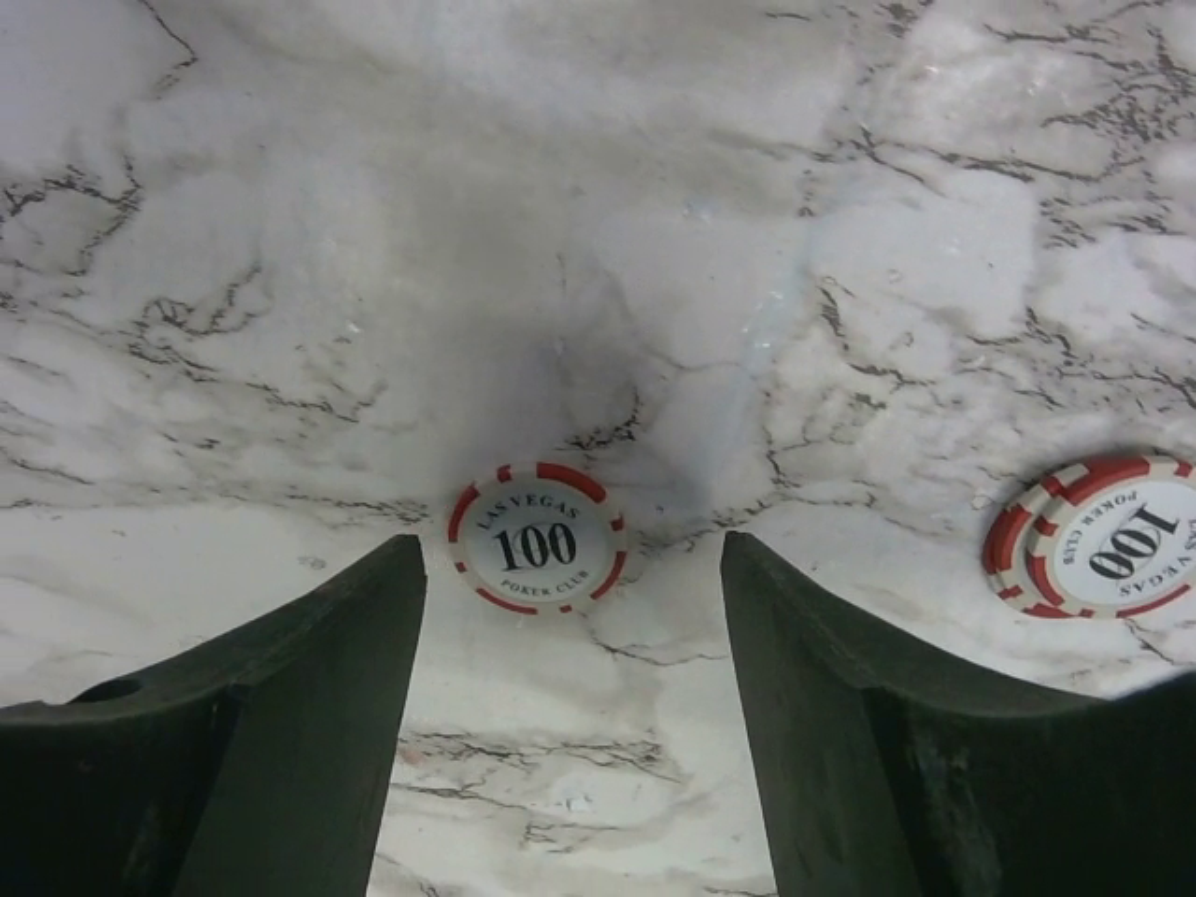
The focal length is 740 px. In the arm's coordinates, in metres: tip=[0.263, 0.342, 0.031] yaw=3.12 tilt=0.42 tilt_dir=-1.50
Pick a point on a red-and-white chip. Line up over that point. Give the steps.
Red-and-white chip: pixel (537, 537)
Going straight down, the gripper lands at: (578, 508)
Offset right in the picture ≈ -0.010 m
Offset up in the picture ≈ -0.007 m
Picture right, in the arm's axes = (cos(yaw), sin(yaw)) = (cos(3.12), sin(3.12)) = (-1.000, 0.022)
Picture up, in the arm's axes = (-sin(yaw), cos(yaw)) = (-0.022, -1.000)
Move = offset right × picture right + offset up × picture up = -0.010 × (-1.000, 0.022) + (-0.007) × (-0.022, -1.000) = (0.010, 0.007) m
Goal = tip + move = (0.263, 0.342) + (0.010, 0.007) = (0.273, 0.349) m
Length of the move = √(0.010² + 0.007²) = 0.012 m
Already lined up (within 0.02 m)? 0.012 < 0.02, so yes
